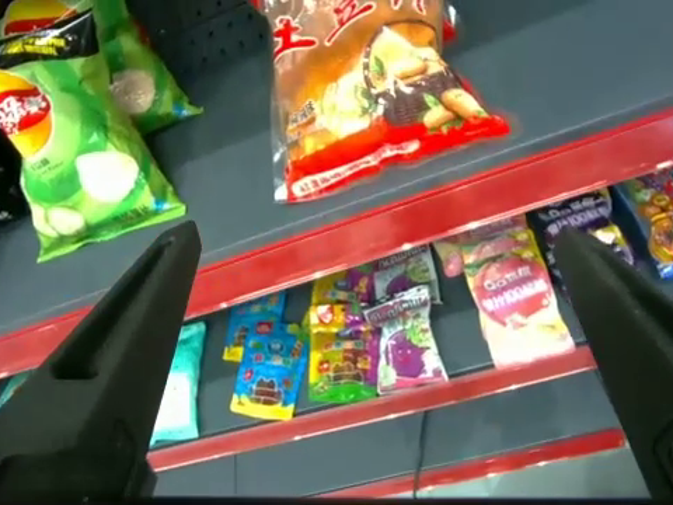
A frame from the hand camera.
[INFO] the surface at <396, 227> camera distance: 35 cm.
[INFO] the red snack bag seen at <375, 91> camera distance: 34 cm.
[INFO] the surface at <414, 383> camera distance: 67 cm.
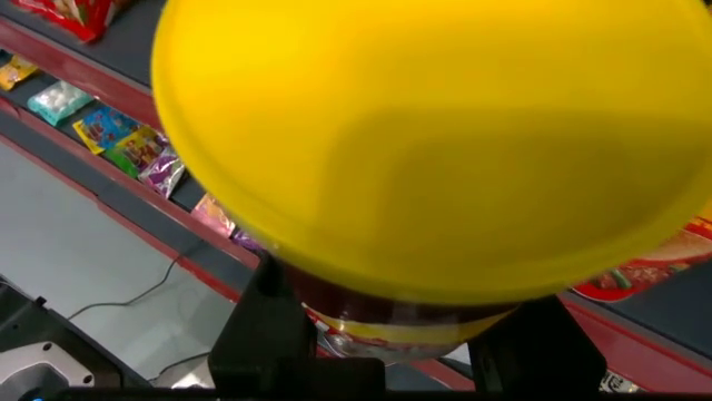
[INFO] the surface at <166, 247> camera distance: 118 cm.
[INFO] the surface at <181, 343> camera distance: 113 cm.
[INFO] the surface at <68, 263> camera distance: 127 cm.
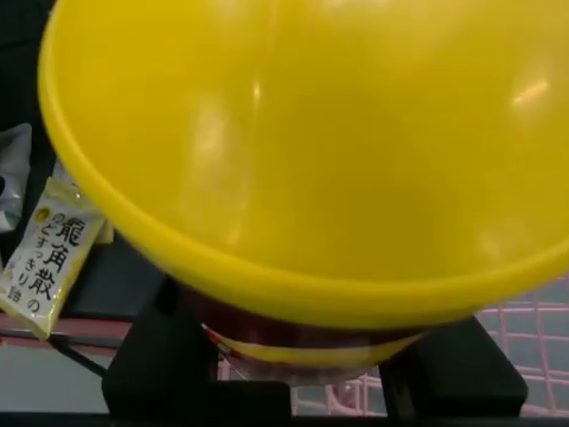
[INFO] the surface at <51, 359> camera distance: 104 cm.
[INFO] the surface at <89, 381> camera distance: 100 cm.
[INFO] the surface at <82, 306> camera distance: 48 cm.
